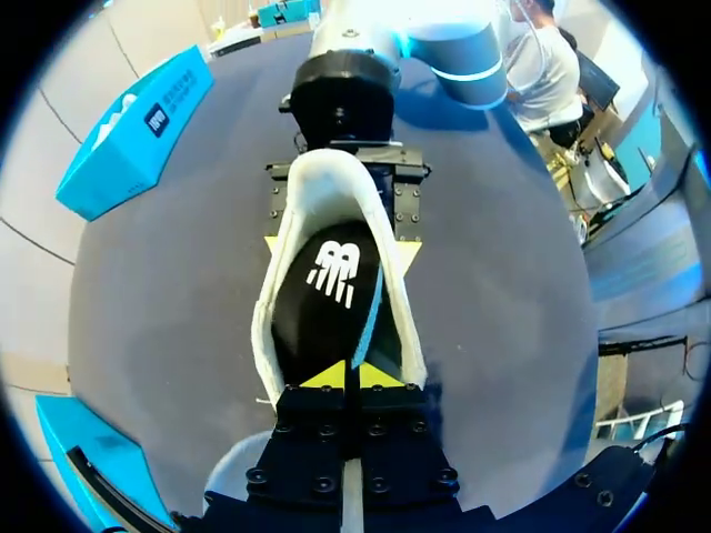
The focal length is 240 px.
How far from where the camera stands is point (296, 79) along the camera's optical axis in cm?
10.6

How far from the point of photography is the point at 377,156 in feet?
0.520

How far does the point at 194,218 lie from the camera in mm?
241

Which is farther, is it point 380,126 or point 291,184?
point 380,126

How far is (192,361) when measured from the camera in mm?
191

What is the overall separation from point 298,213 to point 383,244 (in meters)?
0.052

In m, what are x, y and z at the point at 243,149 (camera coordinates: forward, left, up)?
(0.271, 0.154, 0.172)

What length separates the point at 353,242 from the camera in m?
0.127

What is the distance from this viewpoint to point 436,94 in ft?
0.988

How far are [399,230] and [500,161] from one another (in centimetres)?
23.0

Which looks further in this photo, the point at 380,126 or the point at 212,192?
the point at 212,192

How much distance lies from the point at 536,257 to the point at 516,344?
106mm

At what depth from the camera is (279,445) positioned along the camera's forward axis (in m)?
0.058

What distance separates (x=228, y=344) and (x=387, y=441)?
190mm

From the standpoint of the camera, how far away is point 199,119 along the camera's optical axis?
0.314m

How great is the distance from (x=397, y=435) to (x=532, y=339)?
0.214 meters

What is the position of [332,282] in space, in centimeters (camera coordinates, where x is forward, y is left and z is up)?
(11.9, 1.1, -0.5)

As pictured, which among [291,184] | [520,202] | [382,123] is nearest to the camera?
[291,184]

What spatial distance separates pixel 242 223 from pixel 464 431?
0.312 metres

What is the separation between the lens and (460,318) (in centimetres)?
19.9

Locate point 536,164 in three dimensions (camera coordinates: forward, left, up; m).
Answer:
(0.255, -0.284, 0.167)

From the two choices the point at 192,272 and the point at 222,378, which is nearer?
the point at 222,378

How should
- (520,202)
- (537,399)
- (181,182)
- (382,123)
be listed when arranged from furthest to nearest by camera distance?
(181,182)
(520,202)
(537,399)
(382,123)
